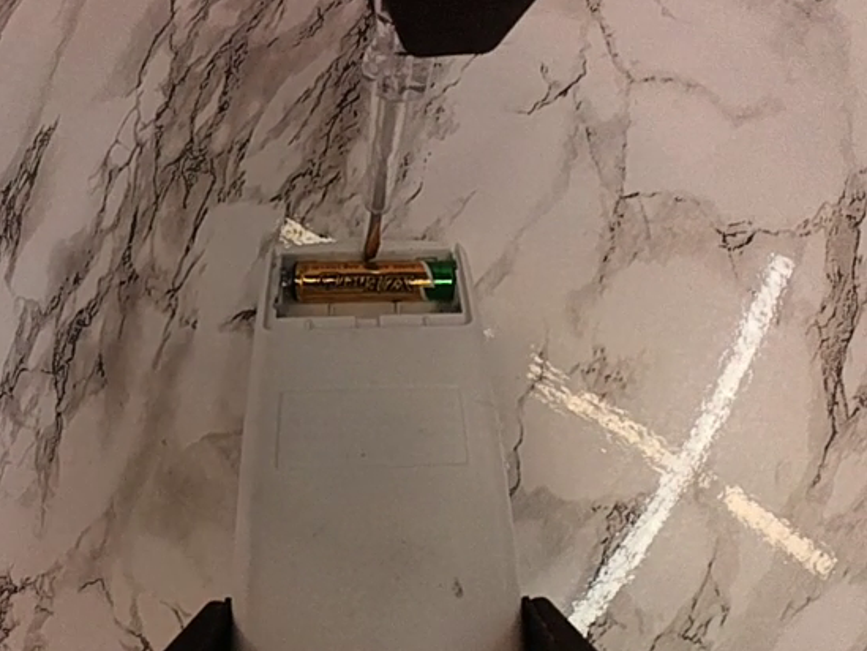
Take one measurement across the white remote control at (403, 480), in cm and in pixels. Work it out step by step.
Real span ≈ 5.0 cm
Edge pixels: (240, 480), (506, 480)
Apparent span = 506 − 240 = 266 px
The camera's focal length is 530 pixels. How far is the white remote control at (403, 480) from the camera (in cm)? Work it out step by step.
Depth = focal length × real span / apparent span = 530 × 5.0 / 266 = 10.0 cm
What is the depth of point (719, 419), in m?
0.131
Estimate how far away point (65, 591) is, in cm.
18.1
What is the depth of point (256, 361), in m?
0.110
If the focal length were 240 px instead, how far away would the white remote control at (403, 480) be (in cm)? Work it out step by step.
Depth = focal length × real span / apparent span = 240 × 5.0 / 266 = 4.5 cm
